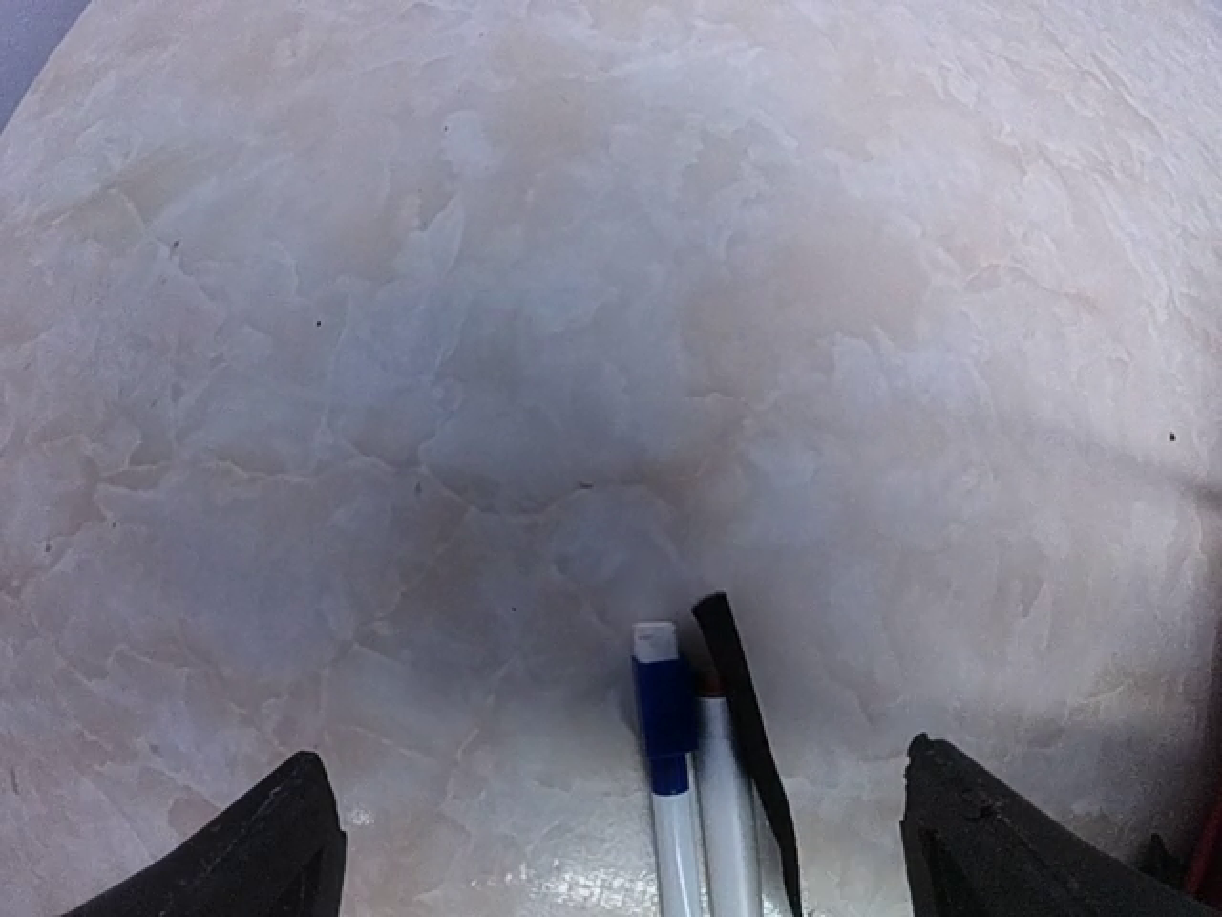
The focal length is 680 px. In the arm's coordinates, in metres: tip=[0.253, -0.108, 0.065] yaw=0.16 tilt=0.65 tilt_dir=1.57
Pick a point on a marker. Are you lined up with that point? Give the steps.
Marker: pixel (663, 679)
Spot straight below the gripper: (589, 718)
Error right in the image ≈ 0.016 m
Error up in the image ≈ 0.011 m
Image right, in the arm's axes = (cos(yaw), sin(yaw)) = (cos(0.16), sin(0.16)) = (0.987, 0.159)
Image up, in the arm's axes = (-sin(yaw), cos(yaw)) = (-0.159, 0.987)
Move = error right × image right + error up × image up = 0.016 × (0.987, 0.159) + 0.011 × (-0.159, 0.987) = (0.014, 0.013) m
New position = tip + move = (0.253, -0.108) + (0.014, 0.013) = (0.267, -0.095) m
Length of the move = √(0.014² + 0.013²) = 0.019 m
Lined up (within 0.02 m)? 0.019 < 0.02, so yes
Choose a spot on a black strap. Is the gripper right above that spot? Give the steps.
Black strap: pixel (715, 616)
Spot straight below the gripper: (589, 718)
Error right in the image ≈ 0.031 m
Error up in the image ≈ 0.024 m
Image right, in the arm's axes = (cos(yaw), sin(yaw)) = (cos(0.16), sin(0.16)) = (0.987, 0.159)
Image up, in the arm's axes = (-sin(yaw), cos(yaw)) = (-0.159, 0.987)
Move = error right × image right + error up × image up = 0.031 × (0.987, 0.159) + 0.024 × (-0.159, 0.987) = (0.027, 0.029) m
New position = tip + move = (0.253, -0.108) + (0.027, 0.029) = (0.280, -0.079) m
Length of the move = √(0.027² + 0.029²) = 0.040 m
Lined up (within 0.02 m)? 0.040 ≥ 0.02, so no
